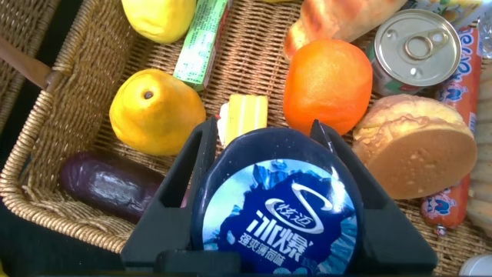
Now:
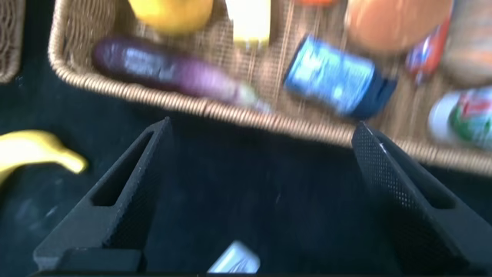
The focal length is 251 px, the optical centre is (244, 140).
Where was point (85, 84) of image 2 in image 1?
[33, 217]
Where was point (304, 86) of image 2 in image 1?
hidden
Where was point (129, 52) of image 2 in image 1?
[99, 176]
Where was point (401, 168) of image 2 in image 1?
on the gripper
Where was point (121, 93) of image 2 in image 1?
[73, 233]
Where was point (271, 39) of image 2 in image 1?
hidden
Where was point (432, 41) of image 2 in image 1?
[453, 192]
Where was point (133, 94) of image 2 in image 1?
[87, 236]
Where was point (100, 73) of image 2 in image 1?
[63, 195]
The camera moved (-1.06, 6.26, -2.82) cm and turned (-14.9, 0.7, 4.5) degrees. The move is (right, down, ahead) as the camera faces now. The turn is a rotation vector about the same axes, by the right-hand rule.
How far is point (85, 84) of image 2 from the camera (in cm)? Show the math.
In image 1: (33, 217)
Lens distortion: small
With the camera's turn undone = (33, 217) rotated by (14.9, -0.7, -4.5) degrees = (43, 165)
Shift in y = 165 - 84 = 81 px
Pixels from centre = 165 - 140 = 25 px
Depth = (focal length · move down - pixels from centre · move ahead) / shift = (251 · 6.26 - 25 · (-2.82)) / 81 = (1571.26 - (-70.5)) / 81 = 1641.76 / 81 = 20.3 cm
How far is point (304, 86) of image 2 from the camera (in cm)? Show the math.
In image 1: hidden, so can't triangulate
Depth ≈ 20.9 cm
